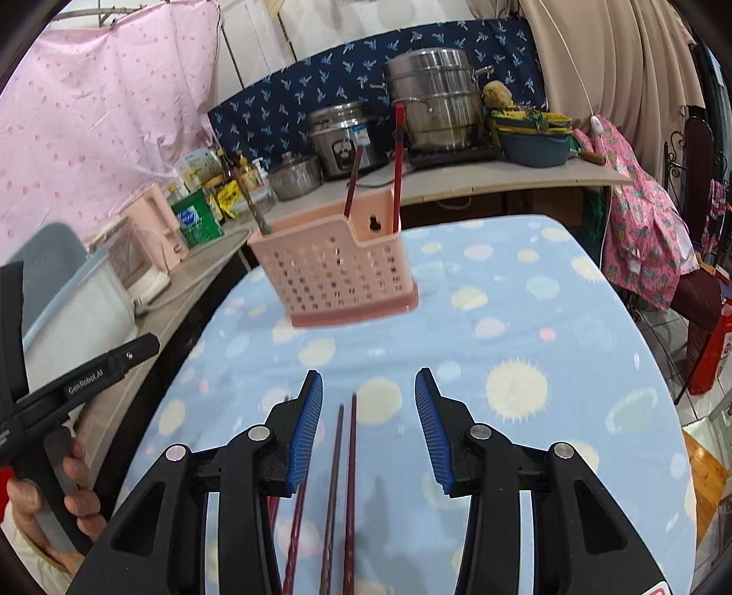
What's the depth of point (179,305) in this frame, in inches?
About 18.5 inches.
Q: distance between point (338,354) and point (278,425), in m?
About 0.256 meters.
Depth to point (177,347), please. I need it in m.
About 0.527 meters.
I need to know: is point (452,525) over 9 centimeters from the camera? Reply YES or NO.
YES.
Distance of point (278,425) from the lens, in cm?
About 8.3 centimeters.
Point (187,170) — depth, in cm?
About 93.4 centimeters.
